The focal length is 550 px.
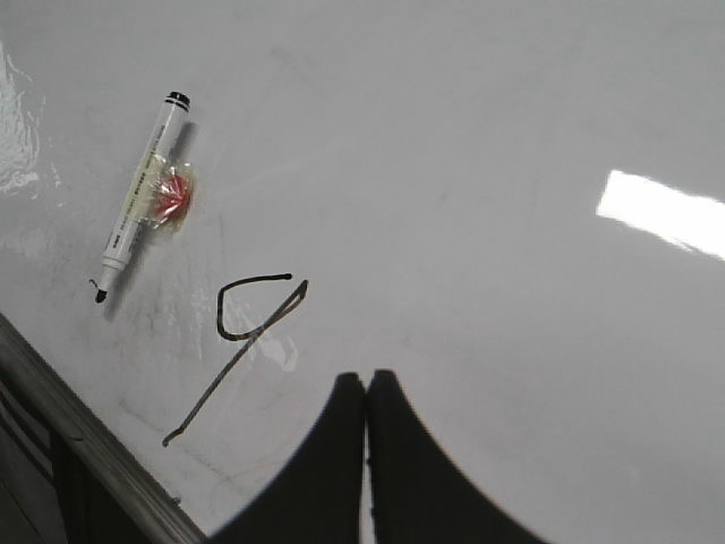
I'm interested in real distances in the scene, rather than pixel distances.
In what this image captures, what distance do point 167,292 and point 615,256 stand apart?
252mm

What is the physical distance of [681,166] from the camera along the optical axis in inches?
10.01

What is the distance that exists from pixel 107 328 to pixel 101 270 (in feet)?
0.14

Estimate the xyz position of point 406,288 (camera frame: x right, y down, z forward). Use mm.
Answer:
(20, 15, 285)

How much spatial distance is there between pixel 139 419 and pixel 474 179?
22.8 cm

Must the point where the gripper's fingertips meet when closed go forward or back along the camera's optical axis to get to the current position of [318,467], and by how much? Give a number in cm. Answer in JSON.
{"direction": "back", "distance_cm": 4.0}

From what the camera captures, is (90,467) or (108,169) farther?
(108,169)

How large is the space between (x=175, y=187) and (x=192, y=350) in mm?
111

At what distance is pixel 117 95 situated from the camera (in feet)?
1.40

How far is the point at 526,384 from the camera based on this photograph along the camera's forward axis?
0.813 ft

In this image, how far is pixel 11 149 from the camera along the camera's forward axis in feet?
1.49

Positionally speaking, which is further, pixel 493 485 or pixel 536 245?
pixel 536 245

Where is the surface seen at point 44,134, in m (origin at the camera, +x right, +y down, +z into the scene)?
(-0.255, -0.100, 0.443)

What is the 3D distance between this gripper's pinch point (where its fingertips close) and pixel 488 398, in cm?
14.8

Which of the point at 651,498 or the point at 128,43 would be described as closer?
the point at 651,498

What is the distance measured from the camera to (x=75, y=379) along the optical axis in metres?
0.34

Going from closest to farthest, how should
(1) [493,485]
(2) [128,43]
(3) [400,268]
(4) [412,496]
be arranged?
1. (4) [412,496]
2. (1) [493,485]
3. (3) [400,268]
4. (2) [128,43]

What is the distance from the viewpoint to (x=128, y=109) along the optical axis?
41.5 cm

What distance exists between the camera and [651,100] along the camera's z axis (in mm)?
269

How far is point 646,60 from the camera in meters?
0.28

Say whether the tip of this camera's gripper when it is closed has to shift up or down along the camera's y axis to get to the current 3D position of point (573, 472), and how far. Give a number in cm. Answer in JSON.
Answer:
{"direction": "down", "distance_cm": 5.5}

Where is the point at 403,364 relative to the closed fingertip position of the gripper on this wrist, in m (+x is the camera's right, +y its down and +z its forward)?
(0.017, 0.019, 0.155)

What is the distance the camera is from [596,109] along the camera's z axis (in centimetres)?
27.8

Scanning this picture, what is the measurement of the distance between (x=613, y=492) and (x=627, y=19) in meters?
0.23

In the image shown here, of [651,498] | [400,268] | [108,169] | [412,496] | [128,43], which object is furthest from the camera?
[128,43]

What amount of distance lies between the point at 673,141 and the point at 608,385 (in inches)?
4.63

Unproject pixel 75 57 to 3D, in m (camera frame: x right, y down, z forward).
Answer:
(-0.241, -0.167, 0.462)
